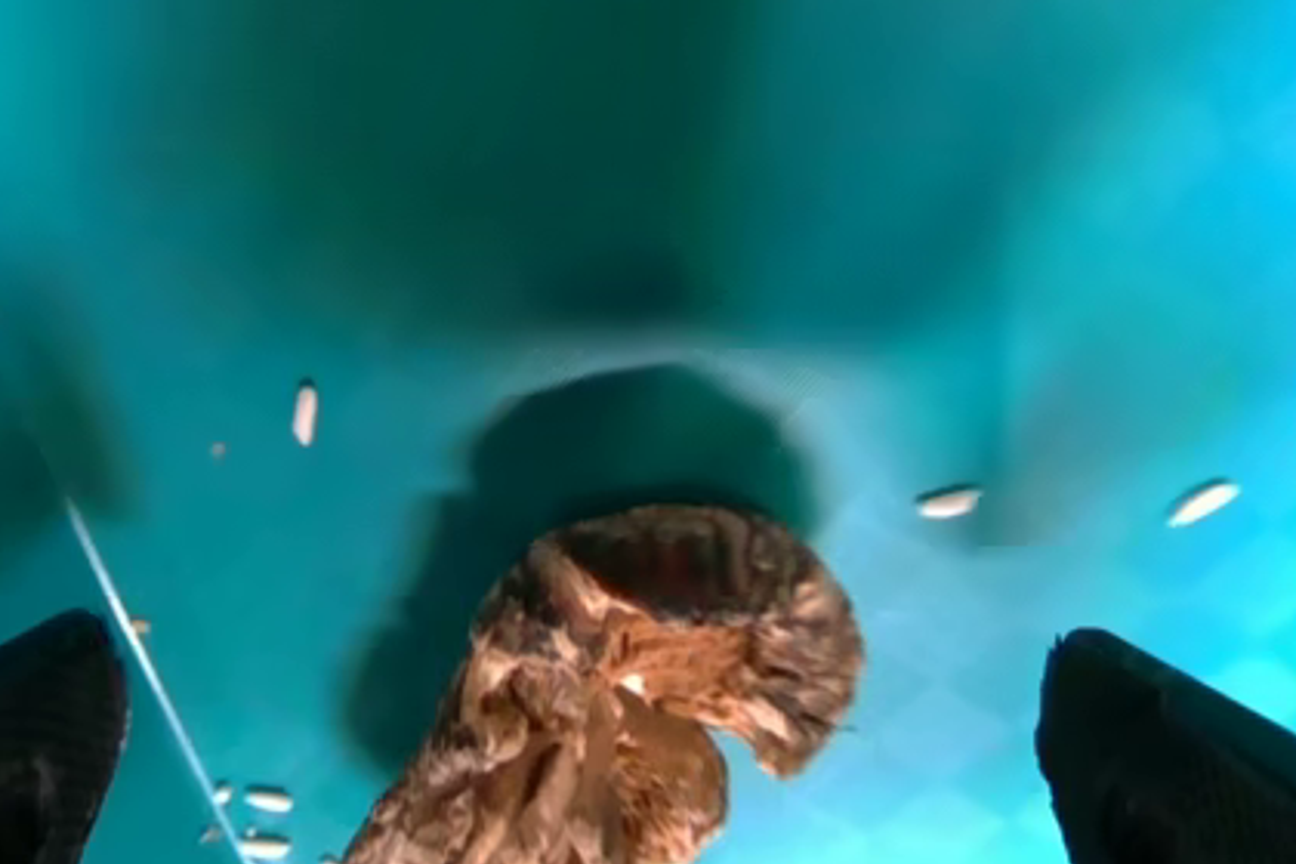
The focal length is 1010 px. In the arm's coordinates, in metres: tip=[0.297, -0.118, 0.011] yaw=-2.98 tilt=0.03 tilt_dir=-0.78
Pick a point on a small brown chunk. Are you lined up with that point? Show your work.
Small brown chunk: pixel (661, 637)
Where the gripper would land: (578, 656)
Error right in the image ≈ 0.008 m
Error up in the image ≈ 0.001 m
Image right, in the arm's axes = (cos(yaw), sin(yaw)) = (cos(-2.98), sin(-2.98)) = (-0.987, -0.161)
Image up, in the arm's axes = (-sin(yaw), cos(yaw)) = (0.161, -0.987)
Move = error right × image right + error up × image up = 0.008 × (-0.987, -0.161) + 0.001 × (0.161, -0.987) = (-0.008, -0.002) m
Target = tip + move = (0.297, -0.118) + (-0.008, -0.002) = (0.289, -0.120) m
Length of the move = √((-0.008)² + (-0.002)²) = 0.008 m
Lined up (within 0.02 m)? 0.008 < 0.02, so yes
